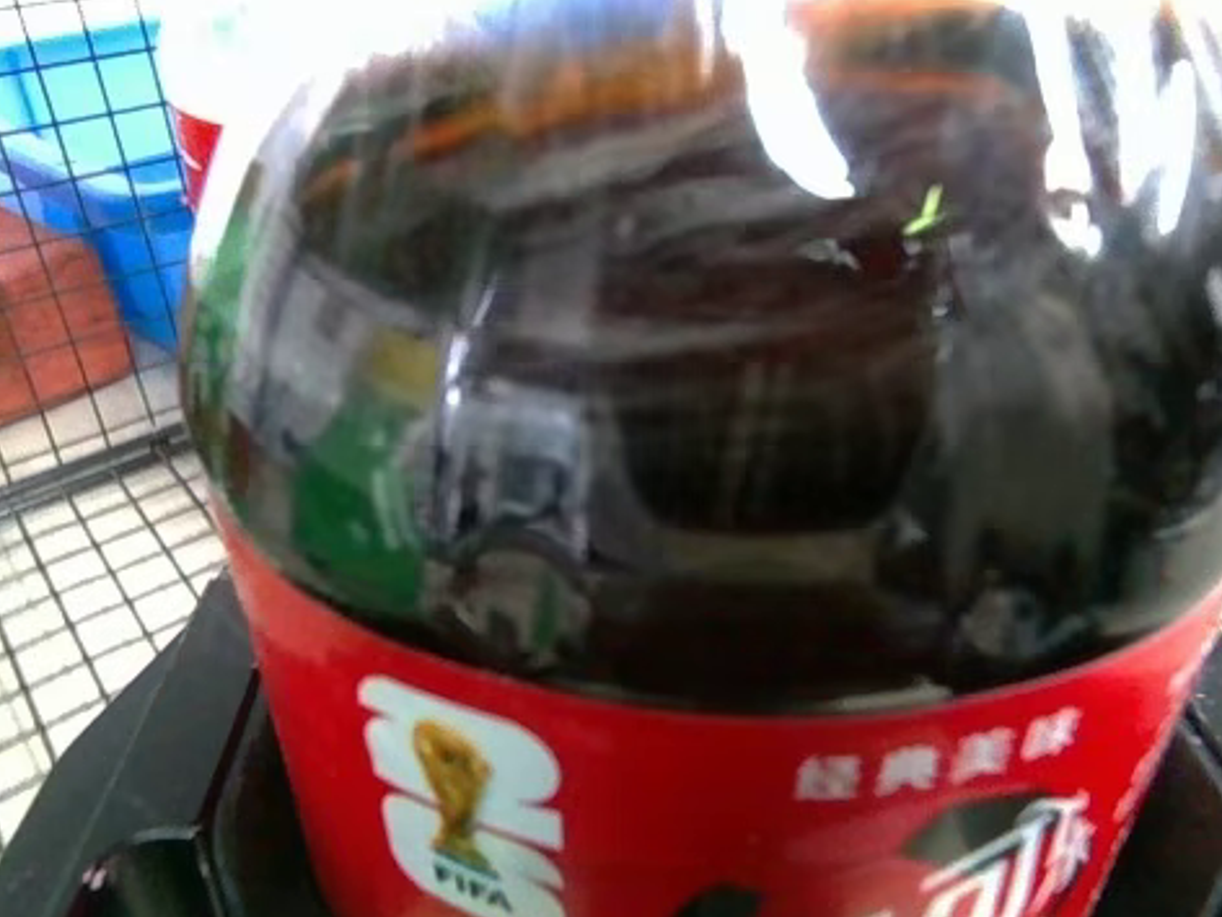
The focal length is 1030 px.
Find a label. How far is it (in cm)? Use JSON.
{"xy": [570, 882], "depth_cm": 5.6}
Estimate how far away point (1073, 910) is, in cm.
6.3
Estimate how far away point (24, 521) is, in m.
0.261
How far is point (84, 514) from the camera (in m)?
0.263
